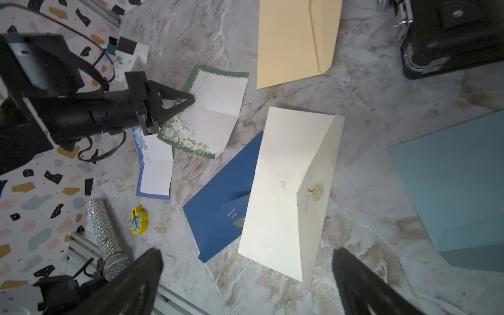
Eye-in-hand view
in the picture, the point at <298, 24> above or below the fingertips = above
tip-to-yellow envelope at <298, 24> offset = 8.0 cm right, 14.0 cm up, 29.3 cm forward
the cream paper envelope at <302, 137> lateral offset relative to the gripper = 7.8 cm right
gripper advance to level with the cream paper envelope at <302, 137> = 18.6 cm
